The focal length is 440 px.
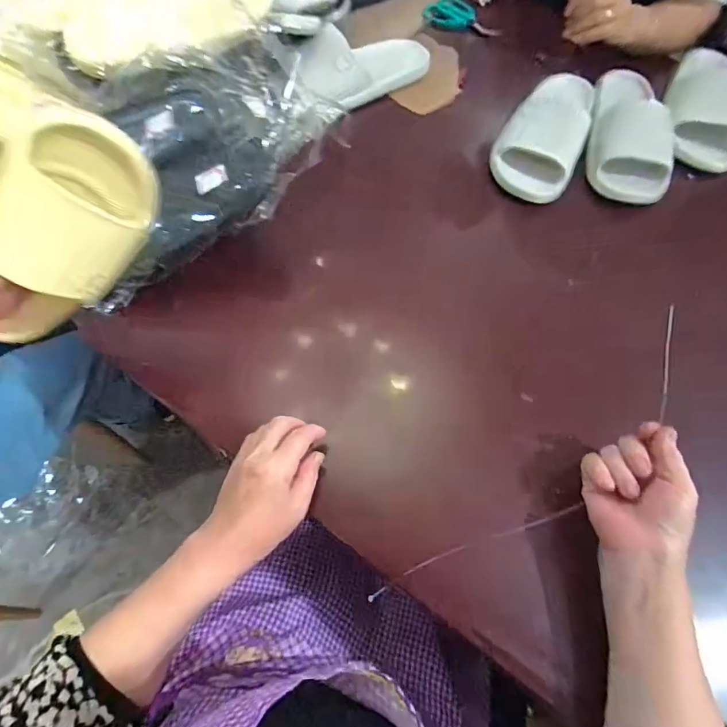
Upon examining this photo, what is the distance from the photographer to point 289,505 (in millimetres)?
365

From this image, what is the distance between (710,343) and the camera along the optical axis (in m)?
0.527

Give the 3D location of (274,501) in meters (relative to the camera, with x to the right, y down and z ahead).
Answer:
(-0.071, 0.110, 0.354)

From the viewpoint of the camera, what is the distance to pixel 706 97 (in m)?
0.681

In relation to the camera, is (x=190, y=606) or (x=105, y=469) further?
(x=105, y=469)

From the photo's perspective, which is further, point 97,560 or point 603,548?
point 97,560

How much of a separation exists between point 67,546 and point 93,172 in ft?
3.634

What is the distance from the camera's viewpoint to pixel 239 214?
1.595 ft

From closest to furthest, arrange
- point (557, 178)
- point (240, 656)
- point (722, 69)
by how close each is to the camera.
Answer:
point (240, 656), point (557, 178), point (722, 69)

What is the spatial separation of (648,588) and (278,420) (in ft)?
1.073

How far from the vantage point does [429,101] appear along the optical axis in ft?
2.345

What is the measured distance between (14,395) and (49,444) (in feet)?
0.336

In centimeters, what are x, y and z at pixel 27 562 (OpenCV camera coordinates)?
(-80.6, 47.8, 106.6)

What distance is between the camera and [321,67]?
2.143 ft

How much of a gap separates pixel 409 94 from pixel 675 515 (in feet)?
2.263

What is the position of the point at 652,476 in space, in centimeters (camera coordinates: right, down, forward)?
(24.2, 9.5, 37.2)

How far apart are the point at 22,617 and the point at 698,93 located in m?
1.714

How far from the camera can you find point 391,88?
702 mm

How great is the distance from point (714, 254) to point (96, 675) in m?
0.773

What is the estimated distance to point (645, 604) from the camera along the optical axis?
1.117 ft

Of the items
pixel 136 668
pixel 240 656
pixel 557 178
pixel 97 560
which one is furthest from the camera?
pixel 97 560

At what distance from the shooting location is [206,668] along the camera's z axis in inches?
18.80

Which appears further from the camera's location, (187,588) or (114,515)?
(114,515)
